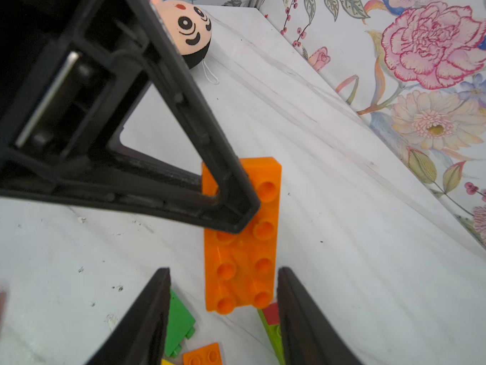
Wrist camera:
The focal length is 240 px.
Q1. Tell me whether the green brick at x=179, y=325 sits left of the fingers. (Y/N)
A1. Y

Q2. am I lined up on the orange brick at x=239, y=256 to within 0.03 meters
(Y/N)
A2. Y

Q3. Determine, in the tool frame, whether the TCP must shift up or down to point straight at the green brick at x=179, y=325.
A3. down

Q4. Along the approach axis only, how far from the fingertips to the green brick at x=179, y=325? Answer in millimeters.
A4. roughly 56 millimeters

